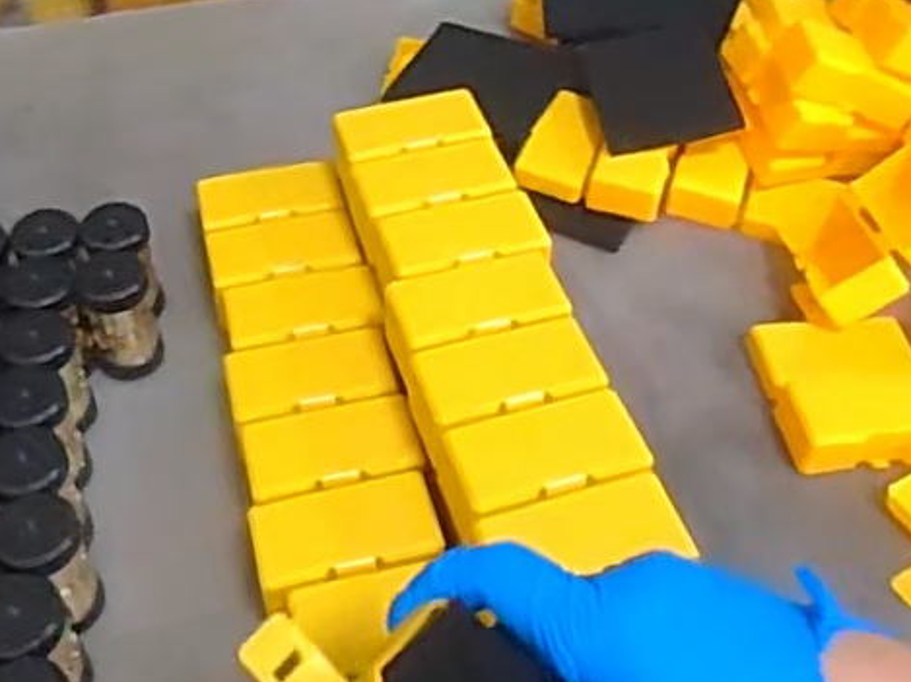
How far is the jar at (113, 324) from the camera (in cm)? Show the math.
Edge pixels: (107, 253), (138, 379)
Real size ≈ 6.8 cm
Size in pixels = √((138 - 107)² + (379 - 253)²) = 130 px
Focal length ≈ 1100 px
Distance from the camera = focal length · real size / size in pixels = 1100 · 6.8 / 130 = 57.5 cm
